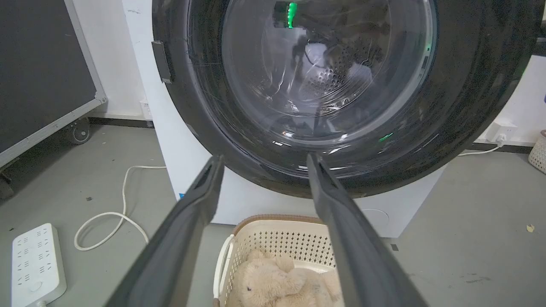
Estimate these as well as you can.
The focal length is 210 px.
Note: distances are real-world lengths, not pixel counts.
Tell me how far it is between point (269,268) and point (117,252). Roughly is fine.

approximately 437 mm

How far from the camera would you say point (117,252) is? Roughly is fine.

approximately 542 mm

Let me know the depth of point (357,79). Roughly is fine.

approximately 374 mm

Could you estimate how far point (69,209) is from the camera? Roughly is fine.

approximately 651 mm

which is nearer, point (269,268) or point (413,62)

point (413,62)

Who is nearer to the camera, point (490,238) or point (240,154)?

point (240,154)

